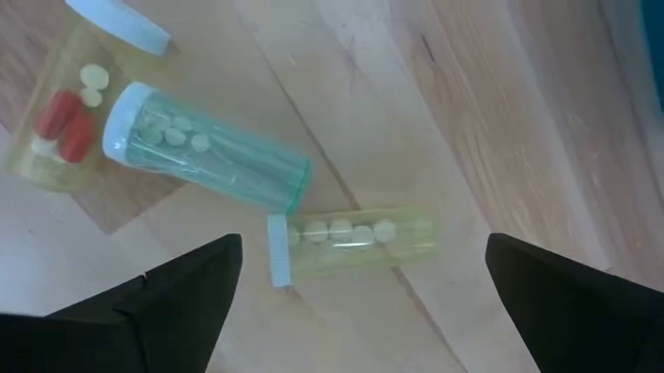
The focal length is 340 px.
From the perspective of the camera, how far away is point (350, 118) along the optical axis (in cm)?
13.0

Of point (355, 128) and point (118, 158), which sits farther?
point (355, 128)

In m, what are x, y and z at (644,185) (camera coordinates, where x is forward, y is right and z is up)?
(0.155, 0.145, 0.001)

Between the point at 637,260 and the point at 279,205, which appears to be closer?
the point at 279,205

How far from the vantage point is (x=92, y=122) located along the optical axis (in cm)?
11.7

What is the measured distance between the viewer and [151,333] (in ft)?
0.207

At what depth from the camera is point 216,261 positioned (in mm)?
87

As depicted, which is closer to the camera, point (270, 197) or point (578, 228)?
point (270, 197)

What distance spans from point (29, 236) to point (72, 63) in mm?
69

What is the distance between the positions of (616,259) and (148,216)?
0.217 m

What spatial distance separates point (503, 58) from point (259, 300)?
142mm

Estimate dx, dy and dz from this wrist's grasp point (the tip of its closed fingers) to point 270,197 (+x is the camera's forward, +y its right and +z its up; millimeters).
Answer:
(8, -32, 15)

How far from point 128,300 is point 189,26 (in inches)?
3.70

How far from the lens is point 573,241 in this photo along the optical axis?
159 millimetres

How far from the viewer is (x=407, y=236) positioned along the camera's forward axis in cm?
14.7

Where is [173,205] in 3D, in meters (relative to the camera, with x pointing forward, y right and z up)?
(0.132, -0.062, -0.007)

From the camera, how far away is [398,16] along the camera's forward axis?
122mm

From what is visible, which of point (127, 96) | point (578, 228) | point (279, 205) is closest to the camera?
point (127, 96)

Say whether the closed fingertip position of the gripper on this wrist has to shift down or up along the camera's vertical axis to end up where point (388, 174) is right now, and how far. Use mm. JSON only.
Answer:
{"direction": "up", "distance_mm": 24}

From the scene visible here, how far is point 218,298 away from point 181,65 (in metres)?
0.082

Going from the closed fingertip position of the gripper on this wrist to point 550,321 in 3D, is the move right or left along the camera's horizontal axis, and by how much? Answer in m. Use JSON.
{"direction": "right", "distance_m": 0.041}

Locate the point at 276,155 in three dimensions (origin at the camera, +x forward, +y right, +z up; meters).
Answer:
(0.119, -0.020, 0.011)

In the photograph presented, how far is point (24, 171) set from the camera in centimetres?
12.2

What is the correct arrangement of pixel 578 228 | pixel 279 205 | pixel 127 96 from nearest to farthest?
pixel 127 96, pixel 279 205, pixel 578 228

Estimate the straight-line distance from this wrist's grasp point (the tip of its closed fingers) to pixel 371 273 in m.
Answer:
0.046

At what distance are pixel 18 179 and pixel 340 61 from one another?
12.6 cm

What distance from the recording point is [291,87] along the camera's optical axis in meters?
0.125
